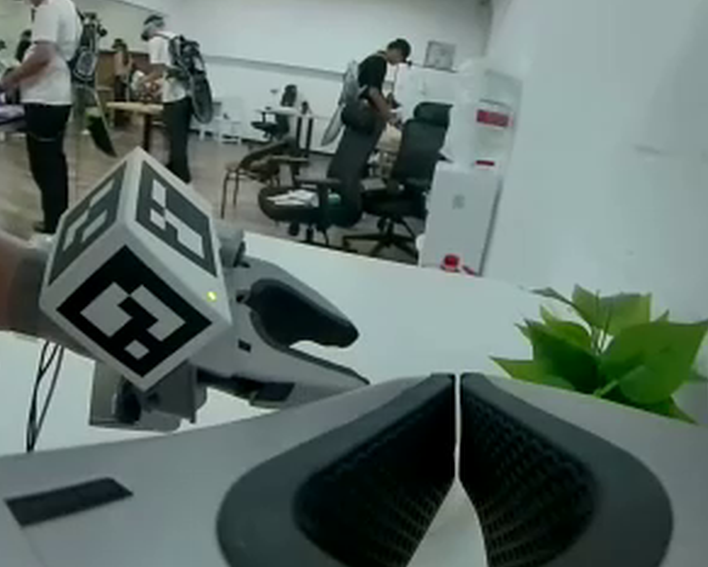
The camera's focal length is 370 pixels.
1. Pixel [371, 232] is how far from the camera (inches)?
111.4 in, roughly.
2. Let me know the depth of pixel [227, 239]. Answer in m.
Somewhere near 0.231 m.
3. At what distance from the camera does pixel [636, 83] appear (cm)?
The depth is 36.6 cm.
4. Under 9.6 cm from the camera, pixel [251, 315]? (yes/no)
no
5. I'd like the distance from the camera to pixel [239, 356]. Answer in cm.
Somewhere near 21.1 cm.
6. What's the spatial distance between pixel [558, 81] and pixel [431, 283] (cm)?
Just about 67.1 cm.
